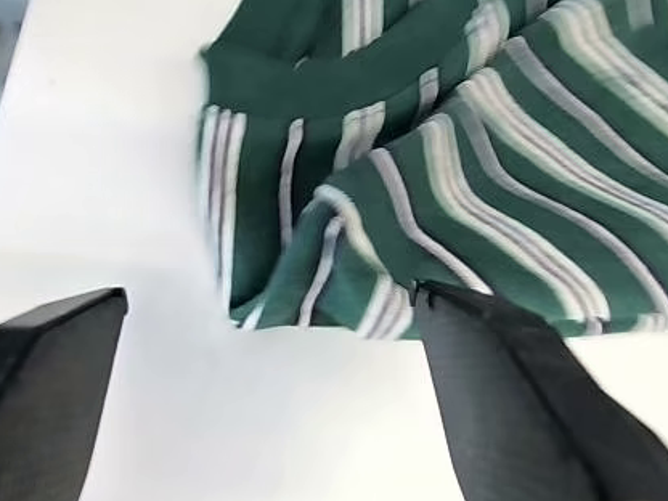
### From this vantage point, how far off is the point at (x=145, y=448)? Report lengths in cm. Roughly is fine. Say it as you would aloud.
Fourteen centimetres.

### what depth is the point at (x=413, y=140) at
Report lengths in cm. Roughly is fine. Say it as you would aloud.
Fifteen centimetres.

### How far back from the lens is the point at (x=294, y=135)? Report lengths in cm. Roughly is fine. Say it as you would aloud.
Fifteen centimetres.

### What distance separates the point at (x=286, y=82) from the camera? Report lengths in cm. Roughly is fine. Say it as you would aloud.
Sixteen centimetres.

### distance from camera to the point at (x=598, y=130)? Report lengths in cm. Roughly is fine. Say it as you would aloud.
Seventeen centimetres.

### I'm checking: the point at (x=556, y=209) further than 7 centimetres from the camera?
Yes.

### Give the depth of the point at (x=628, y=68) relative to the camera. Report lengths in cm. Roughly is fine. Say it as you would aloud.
Seventeen centimetres.

